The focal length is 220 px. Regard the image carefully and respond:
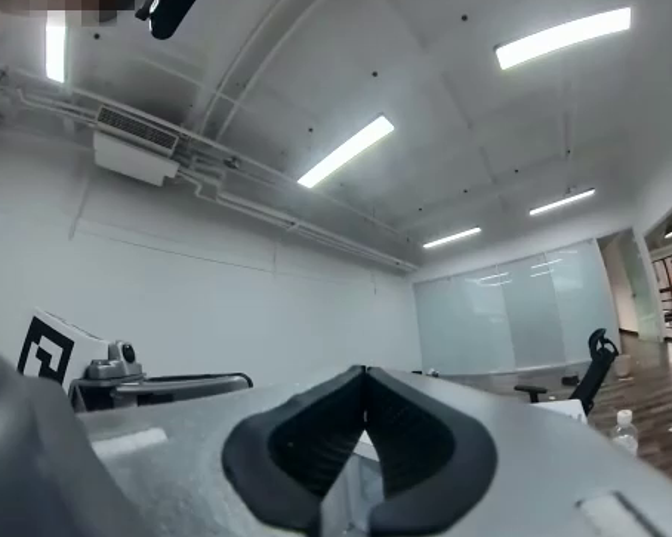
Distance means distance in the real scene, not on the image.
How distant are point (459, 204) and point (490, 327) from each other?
2.574 metres

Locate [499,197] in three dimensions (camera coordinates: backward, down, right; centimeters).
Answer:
(-350.1, -138.5, 317.3)

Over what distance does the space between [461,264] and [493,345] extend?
1885 mm

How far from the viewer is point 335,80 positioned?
1807 mm

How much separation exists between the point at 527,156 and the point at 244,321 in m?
4.766

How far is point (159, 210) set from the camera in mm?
2259

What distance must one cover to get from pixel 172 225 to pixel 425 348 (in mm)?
5325

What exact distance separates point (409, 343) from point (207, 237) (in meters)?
4.400

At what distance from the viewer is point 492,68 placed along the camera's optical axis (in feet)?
4.607

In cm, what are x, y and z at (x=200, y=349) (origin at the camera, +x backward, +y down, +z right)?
(-225.7, 91.0, -152.4)

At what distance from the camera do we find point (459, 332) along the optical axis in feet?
14.006

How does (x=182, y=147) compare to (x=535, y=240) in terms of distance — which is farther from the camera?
(x=535, y=240)

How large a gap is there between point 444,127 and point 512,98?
92.6 centimetres

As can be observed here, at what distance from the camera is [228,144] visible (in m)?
2.547

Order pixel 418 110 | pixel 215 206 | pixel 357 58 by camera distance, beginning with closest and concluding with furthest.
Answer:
pixel 357 58 < pixel 418 110 < pixel 215 206

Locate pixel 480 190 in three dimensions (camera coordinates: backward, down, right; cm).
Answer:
(-341.9, -145.1, 264.3)

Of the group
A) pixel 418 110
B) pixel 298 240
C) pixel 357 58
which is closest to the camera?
pixel 357 58

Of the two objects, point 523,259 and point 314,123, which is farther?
point 523,259

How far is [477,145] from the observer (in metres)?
2.473

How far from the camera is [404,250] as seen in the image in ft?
16.928

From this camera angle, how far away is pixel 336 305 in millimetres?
3703

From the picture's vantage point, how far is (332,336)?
11.412 ft
